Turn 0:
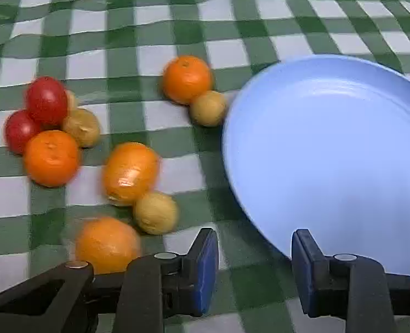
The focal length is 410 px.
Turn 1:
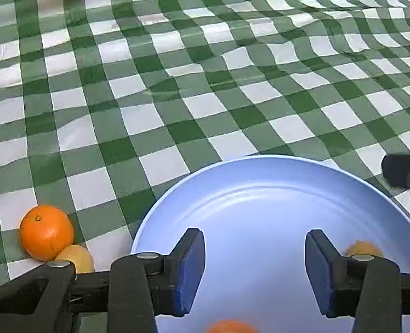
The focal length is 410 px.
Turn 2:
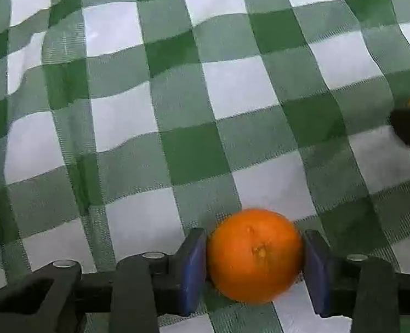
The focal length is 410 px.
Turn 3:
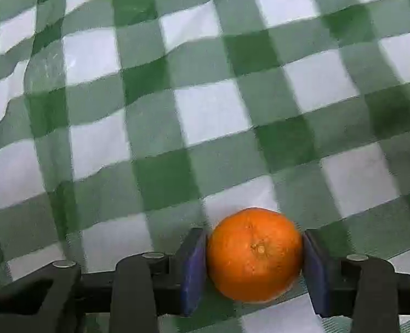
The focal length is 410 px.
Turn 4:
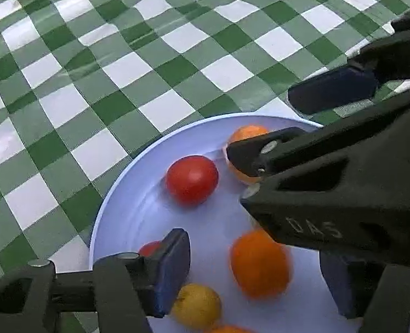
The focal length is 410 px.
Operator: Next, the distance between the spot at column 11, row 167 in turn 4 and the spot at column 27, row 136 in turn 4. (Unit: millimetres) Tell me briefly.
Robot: Around 29 millimetres.
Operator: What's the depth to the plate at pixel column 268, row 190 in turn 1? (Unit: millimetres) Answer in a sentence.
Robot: It's about 308 millimetres away.
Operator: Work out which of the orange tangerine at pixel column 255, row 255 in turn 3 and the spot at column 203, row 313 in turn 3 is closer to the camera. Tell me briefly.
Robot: the orange tangerine at pixel column 255, row 255 in turn 3
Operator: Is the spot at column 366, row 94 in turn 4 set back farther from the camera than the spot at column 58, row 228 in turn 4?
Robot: No
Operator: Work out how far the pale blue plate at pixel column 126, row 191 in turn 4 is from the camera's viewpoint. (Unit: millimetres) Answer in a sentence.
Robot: The depth is 255 millimetres.
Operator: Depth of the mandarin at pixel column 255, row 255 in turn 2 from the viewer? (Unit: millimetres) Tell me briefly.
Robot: Looks like 140 millimetres.
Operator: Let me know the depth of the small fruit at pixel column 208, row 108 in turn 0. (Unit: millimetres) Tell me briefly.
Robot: 299 millimetres or so.
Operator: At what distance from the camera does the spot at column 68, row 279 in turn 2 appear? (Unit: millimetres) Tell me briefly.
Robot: 90 millimetres or so.
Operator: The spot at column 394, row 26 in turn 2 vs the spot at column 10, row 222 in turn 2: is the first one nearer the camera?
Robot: No
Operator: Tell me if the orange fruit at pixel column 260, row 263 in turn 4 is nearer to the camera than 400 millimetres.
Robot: Yes
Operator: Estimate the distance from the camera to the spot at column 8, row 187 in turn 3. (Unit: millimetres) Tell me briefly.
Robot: Around 203 millimetres.
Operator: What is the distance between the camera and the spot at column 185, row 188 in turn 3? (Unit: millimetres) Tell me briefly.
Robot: 197 millimetres from the camera.
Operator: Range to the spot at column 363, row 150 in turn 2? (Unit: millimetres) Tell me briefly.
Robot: Around 194 millimetres.
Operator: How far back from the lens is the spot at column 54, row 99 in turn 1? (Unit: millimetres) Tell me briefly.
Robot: 378 millimetres, roughly.
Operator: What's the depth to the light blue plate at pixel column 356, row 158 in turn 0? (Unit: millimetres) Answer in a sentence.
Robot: That's 293 millimetres.
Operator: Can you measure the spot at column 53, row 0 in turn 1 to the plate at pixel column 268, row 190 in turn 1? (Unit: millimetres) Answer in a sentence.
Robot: They're about 350 millimetres apart.
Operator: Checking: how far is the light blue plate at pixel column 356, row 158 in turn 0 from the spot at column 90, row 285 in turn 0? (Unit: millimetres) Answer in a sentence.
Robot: That's roughly 246 millimetres.
